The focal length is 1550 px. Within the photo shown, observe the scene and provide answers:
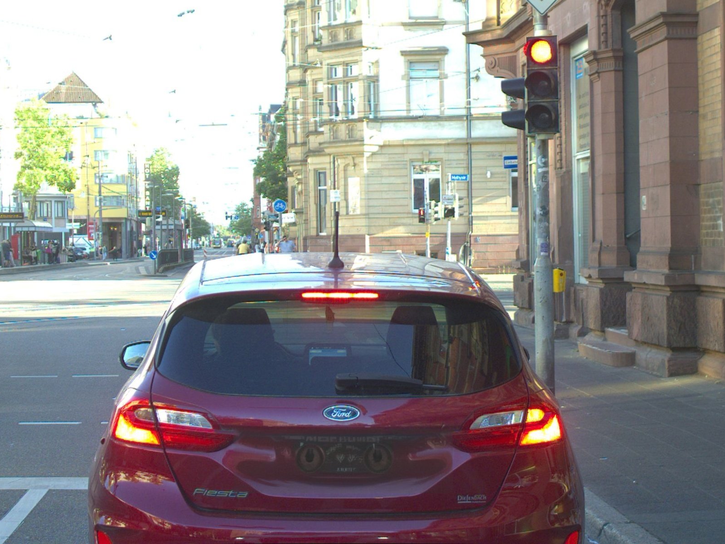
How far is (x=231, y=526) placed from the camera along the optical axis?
16.0 feet

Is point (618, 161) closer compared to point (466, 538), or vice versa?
point (466, 538)

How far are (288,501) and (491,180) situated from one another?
5867 cm

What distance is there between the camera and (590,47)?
20231 millimetres

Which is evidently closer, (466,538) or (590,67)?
(466,538)

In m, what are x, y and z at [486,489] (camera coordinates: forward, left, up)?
(4.91, -0.39, -0.68)

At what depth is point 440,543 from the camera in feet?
15.5

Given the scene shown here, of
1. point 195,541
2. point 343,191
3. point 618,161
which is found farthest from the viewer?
point 343,191

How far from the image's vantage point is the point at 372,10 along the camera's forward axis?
62.8 m

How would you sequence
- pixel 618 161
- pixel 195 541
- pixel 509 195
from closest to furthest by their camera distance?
pixel 195 541 < pixel 618 161 < pixel 509 195

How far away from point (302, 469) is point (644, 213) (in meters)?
13.7

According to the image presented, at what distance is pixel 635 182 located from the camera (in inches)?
709

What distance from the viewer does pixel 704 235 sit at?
15.2 metres

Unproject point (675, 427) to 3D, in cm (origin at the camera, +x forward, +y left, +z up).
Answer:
(1192, -239, -118)

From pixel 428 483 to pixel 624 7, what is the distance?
13.9 m

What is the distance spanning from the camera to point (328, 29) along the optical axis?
70.3 metres

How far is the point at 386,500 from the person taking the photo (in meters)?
4.88

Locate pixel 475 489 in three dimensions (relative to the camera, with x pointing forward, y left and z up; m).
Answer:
(4.88, -0.36, -0.68)

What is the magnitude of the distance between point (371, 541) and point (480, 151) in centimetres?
5895

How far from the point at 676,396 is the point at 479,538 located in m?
9.51

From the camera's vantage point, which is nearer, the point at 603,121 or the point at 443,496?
the point at 443,496

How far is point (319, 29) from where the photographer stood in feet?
236

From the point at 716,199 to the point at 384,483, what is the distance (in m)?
10.9
